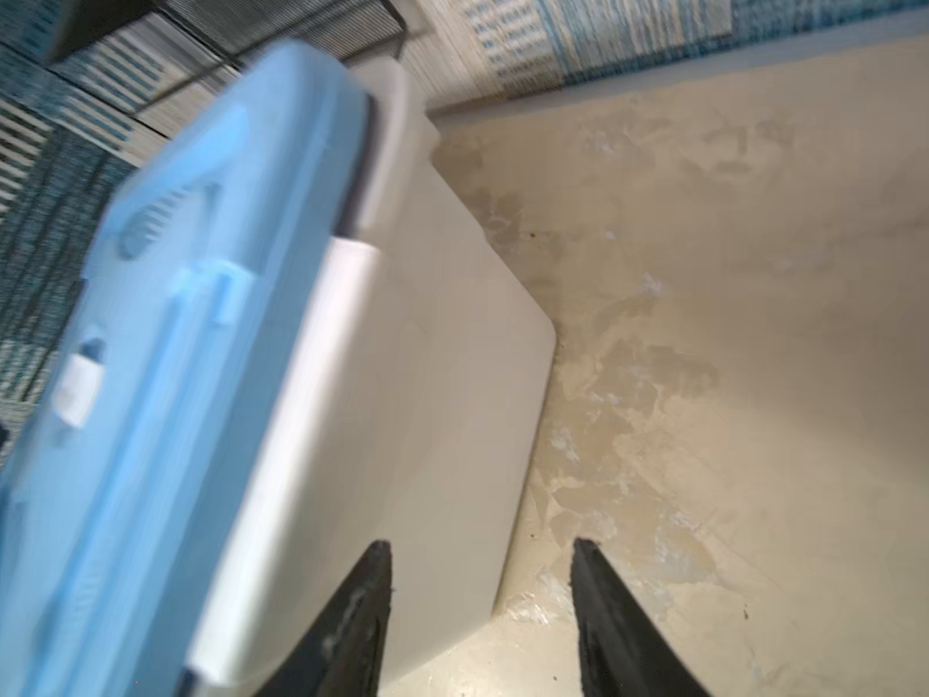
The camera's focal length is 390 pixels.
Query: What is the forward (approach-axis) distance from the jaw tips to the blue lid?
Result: Approximately 0.4 inches
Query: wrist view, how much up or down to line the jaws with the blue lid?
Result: 0.5 inches up
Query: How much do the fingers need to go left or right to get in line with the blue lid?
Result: 3.5 inches to the left
